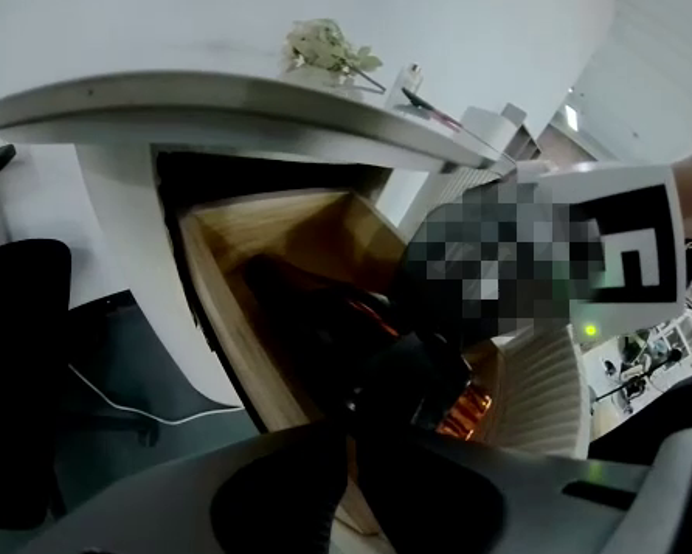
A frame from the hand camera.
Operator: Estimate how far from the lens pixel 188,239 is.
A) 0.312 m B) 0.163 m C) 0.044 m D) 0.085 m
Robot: B
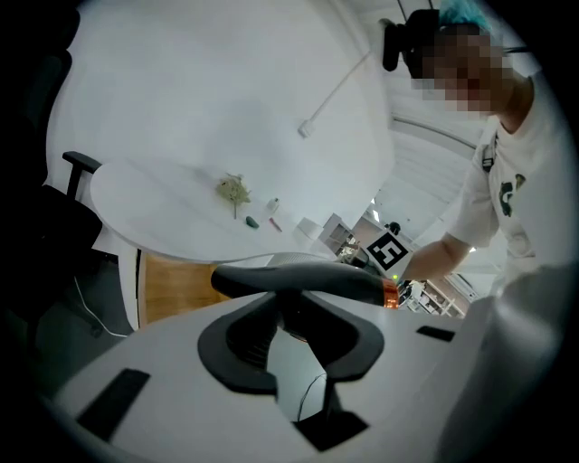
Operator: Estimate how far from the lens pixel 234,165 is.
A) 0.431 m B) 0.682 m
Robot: B
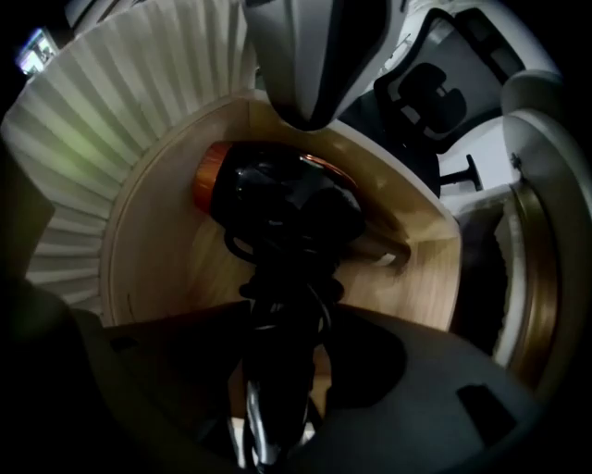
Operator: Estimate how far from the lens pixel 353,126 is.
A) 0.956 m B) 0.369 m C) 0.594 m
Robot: B
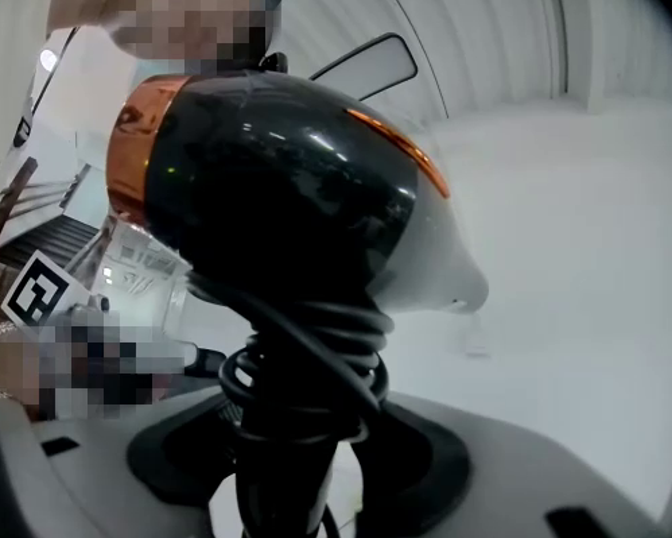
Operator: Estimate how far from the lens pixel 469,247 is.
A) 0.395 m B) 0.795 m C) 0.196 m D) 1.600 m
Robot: B
